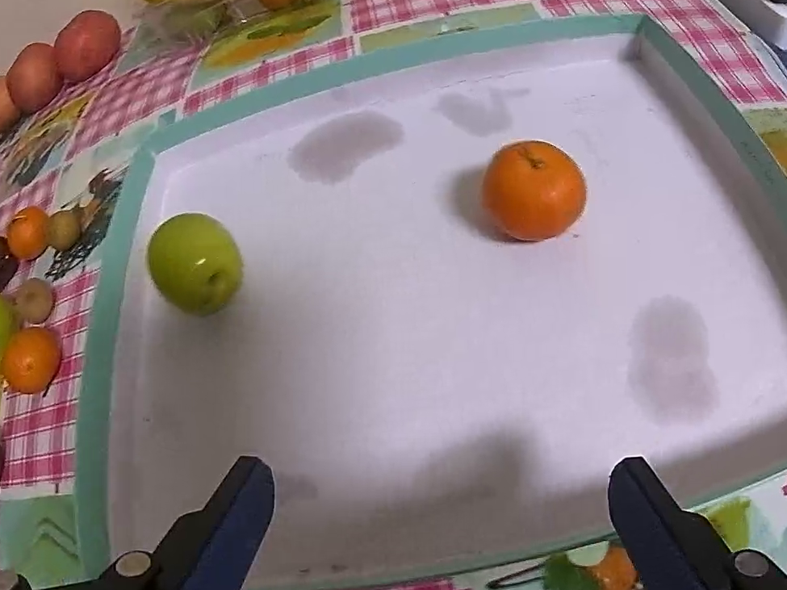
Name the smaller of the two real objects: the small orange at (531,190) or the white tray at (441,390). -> The small orange
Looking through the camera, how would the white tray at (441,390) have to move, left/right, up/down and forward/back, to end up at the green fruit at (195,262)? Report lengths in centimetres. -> 9.5 cm left / 4.7 cm up / 0.3 cm forward
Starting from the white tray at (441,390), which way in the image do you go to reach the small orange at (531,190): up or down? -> Up
